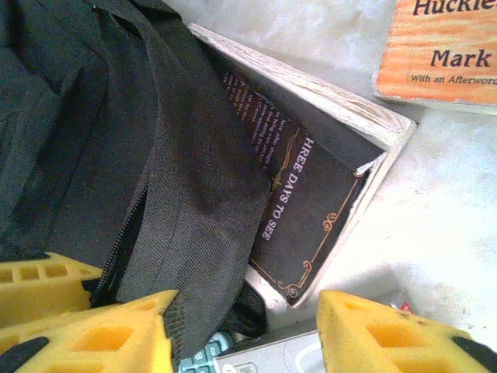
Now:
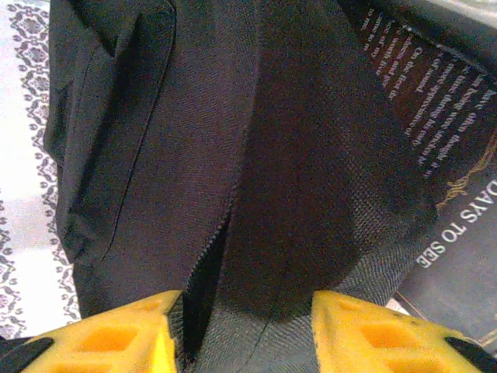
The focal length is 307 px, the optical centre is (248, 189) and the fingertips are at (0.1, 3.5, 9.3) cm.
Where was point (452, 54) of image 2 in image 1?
[264, 99]
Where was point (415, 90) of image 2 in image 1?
[251, 120]
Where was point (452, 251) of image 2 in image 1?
[279, 224]
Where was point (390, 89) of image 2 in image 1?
[239, 120]
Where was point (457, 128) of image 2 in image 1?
[272, 143]
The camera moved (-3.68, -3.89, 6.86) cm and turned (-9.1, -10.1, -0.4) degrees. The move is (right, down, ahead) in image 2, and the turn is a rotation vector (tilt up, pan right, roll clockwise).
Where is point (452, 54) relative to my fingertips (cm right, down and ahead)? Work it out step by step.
Same point in image 1: (264, 99)
Lens distortion: small
Corrected for the turn = (264, 99) rotated by (9.1, 10.1, 0.4) degrees = (323, 40)
Disparity in x = 323 - 452 = -129 px
Pixels from centre = 323 - 248 = 75 px
Depth = (focal length * move right - pixels from centre * move ahead) / disparity = (307 * (-3.68) - 75 * 6.86) / (-129) = (-1129.76 - 514.5) / (-129) = -1644.26 / (-129) = 12.7 cm
Right of the camera: about 8.6 cm
Down from the camera: about -5.7 cm
Offset = (right, down, depth) - fingertips = (8.6, -5.7, 12.7) - (0.1, 3.5, 9.3) = (8.5, -9.2, 3.4) cm
If I closed now, would that point be between the fingertips? no
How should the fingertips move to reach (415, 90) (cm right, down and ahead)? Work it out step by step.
Same point in image 1: (251, 120)
Lens distortion: small
Corrected for the turn = (251, 120) rotated by (9.1, 10.1, 0.4) degrees = (308, 65)
Disparity in x = 308 - 415 = -107 px
Pixels from centre = 308 - 248 = 60 px
Depth = (focal length * move right - pixels from centre * move ahead) / disparity = (307 * (-3.68) - 60 * 6.86) / (-107) = (-1129.76 - 411.6) / (-107) = -1541.36 / (-107) = 14.4 cm
Right of the camera = (x - centre x) * depth / focal length = (415 - 248) * 14.4 / 307 = 7.8 cm
Down from the camera = (y - centre y) * depth / focal length = (90 - 189) * 14.4 / 307 = -4.6 cm
Offset = (right, down, depth) - fingertips = (7.8, -4.6, 14.4) - (0.1, 3.5, 9.3) = (7.7, -8.1, 5.1) cm
If I closed now, would that point be between the fingertips? no
